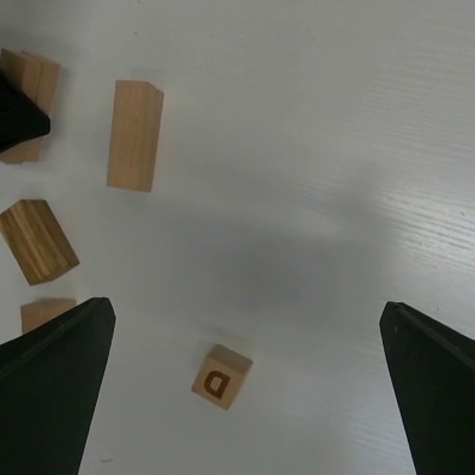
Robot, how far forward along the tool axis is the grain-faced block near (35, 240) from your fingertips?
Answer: Still 5.9in.
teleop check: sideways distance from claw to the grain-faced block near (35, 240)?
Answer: 6.2in left, approximately.
